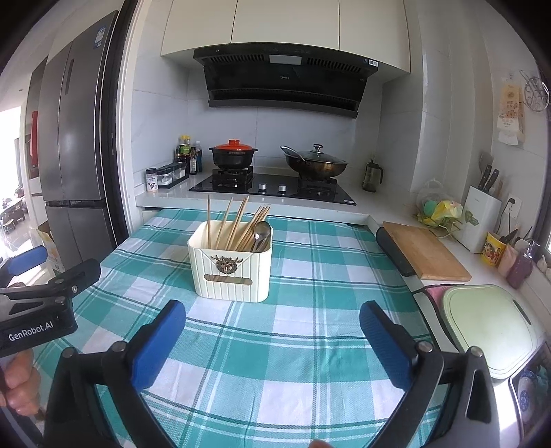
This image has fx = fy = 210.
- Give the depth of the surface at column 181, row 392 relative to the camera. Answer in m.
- around 0.235m
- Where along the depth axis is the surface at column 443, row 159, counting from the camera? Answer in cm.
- around 70.8cm
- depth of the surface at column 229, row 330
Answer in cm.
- around 36.1cm
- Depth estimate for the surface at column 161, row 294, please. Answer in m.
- around 0.418m
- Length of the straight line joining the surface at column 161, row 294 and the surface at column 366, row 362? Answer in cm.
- around 44.0cm
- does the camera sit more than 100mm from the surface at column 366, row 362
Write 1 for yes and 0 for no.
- 1
